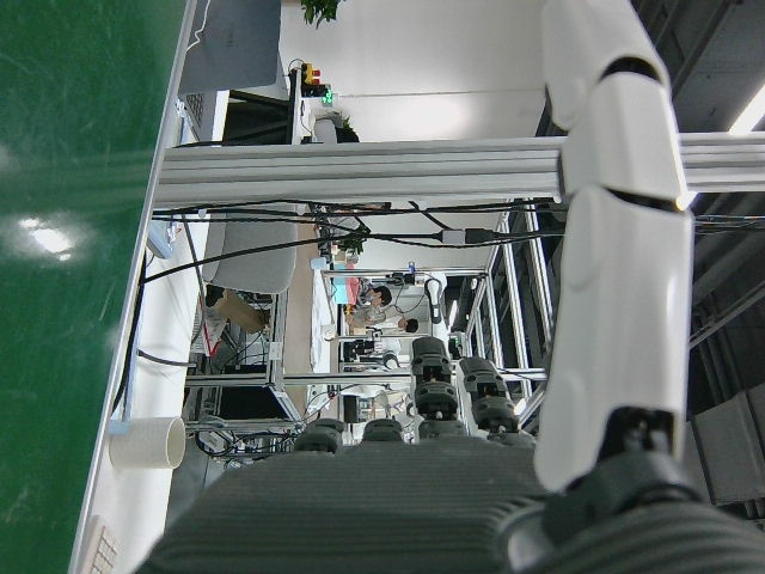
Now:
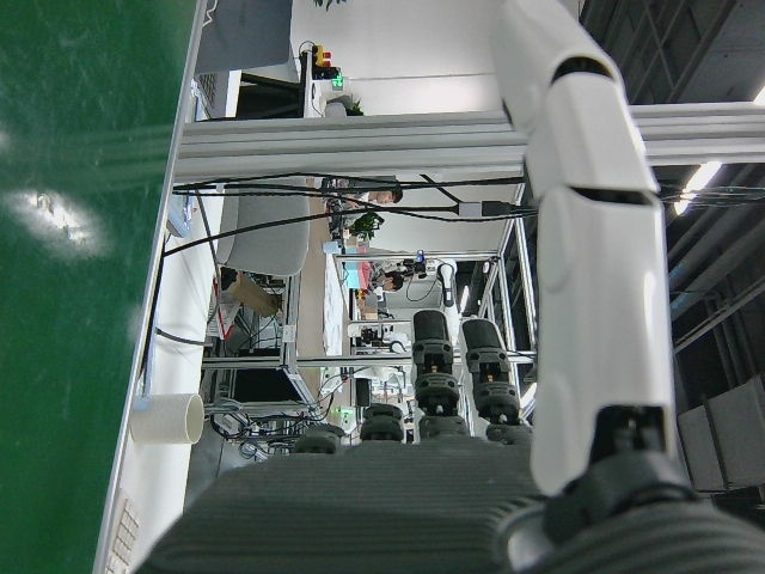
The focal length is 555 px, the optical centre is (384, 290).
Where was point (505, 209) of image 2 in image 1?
[488, 237]
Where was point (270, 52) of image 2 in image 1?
[258, 70]
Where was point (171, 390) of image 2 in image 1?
[152, 413]
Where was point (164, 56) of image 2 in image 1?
[143, 87]
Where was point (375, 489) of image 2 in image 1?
on the gripper
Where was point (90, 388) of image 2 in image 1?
[58, 432]
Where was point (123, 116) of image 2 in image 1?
[99, 150]
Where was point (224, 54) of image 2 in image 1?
[211, 74]
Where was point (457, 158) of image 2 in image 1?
[441, 186]
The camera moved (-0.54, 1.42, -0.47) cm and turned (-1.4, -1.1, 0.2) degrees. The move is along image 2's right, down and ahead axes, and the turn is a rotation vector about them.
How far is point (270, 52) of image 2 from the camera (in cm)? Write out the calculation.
In image 1: (258, 70)
Lens distortion: small
With the camera's turn undone = (258, 70) rotated by (1.4, 1.1, -0.2) degrees = (267, 56)
Parallax in y = 56 - 52 = 4 px, too small to triangulate
Depth by eye ≈ 118.8 cm
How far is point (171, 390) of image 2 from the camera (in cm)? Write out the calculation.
In image 1: (152, 413)
Lens distortion: small
With the camera's turn undone = (152, 413) rotated by (1.4, 1.1, -0.2) degrees = (166, 399)
Parallax in y = 399 - 390 = 9 px, too small to triangulate
Depth by eye ≈ 105.0 cm
